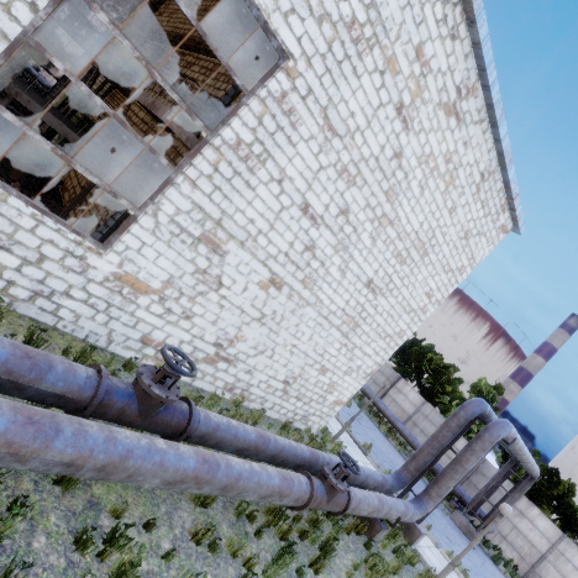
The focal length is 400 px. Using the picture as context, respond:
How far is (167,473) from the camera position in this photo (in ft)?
16.6

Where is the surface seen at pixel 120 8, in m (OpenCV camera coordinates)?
(-7.99, -13.46, 20.03)

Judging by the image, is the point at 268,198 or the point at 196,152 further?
the point at 268,198

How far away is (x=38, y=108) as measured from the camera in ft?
36.0

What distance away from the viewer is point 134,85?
1627 cm

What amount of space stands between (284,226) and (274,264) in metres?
1.02

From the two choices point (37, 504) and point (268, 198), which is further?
point (268, 198)

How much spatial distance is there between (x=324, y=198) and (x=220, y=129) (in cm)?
296

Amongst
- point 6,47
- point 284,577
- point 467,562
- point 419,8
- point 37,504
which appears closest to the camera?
point 37,504

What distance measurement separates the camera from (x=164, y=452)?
5096mm

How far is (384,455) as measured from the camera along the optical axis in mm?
21680

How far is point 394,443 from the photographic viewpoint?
26404 millimetres

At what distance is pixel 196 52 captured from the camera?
13.8 m

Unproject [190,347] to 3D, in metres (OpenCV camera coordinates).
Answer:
(-2.40, 1.46, 10.01)

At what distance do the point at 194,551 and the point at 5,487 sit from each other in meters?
2.74

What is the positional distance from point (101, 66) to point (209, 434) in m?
13.7

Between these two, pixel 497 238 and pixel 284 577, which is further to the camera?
pixel 497 238

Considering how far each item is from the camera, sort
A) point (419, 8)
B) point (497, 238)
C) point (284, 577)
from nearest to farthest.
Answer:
point (284, 577), point (419, 8), point (497, 238)

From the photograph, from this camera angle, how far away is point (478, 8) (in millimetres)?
8712

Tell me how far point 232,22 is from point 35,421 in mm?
13740

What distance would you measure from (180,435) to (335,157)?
22.0 ft

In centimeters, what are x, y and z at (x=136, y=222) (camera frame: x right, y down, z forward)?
(-289, -126, 789)

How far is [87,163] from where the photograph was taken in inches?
572
